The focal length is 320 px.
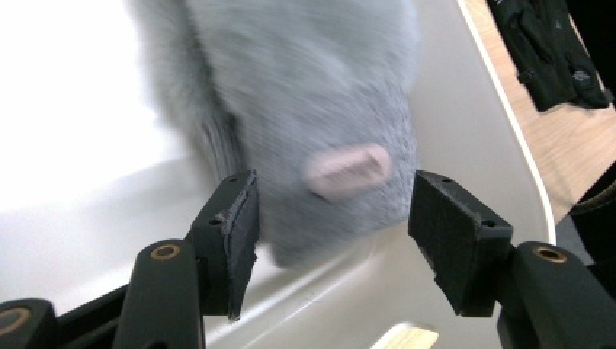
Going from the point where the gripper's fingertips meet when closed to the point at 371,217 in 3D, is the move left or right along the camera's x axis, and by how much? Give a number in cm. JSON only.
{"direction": "right", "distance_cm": 2.1}

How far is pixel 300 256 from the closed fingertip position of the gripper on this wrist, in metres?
0.049

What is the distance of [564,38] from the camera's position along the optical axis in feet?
1.410

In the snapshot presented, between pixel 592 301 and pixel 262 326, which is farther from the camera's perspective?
pixel 262 326

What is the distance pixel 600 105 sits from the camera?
0.429m

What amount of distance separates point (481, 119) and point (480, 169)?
0.022 metres

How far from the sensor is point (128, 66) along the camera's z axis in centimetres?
15.6

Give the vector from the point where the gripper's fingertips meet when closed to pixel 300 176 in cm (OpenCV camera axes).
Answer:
(-1.3, -0.6, 3.0)

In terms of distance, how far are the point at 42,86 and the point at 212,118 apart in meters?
0.072

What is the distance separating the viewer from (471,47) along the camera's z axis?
0.135 meters

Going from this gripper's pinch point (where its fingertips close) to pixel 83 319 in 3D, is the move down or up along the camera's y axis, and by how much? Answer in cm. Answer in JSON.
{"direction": "down", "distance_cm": 1.9}

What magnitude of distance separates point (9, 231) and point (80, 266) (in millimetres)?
27

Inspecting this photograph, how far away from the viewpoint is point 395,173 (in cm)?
15.6

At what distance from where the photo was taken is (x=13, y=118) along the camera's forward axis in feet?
0.420

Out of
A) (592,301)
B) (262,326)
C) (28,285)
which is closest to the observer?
(592,301)

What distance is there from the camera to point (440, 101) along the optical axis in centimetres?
14.9

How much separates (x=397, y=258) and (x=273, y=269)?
0.285 ft

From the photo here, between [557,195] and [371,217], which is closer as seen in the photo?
[371,217]

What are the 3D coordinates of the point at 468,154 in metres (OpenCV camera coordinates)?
(0.074, -0.009, 0.144)

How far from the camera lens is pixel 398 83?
6.09 inches

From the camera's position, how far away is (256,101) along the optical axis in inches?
5.46

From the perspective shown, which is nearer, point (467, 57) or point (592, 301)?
point (592, 301)

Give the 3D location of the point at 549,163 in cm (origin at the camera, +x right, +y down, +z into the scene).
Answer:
(26.7, -1.2, 34.6)

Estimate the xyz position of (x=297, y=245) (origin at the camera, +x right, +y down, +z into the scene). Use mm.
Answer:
(-5, 33, 148)

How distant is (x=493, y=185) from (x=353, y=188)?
61mm

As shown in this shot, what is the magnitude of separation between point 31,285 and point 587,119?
0.590m

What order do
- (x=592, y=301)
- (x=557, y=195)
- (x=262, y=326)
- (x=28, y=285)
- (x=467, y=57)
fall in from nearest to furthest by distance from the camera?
(x=592, y=301), (x=28, y=285), (x=467, y=57), (x=262, y=326), (x=557, y=195)
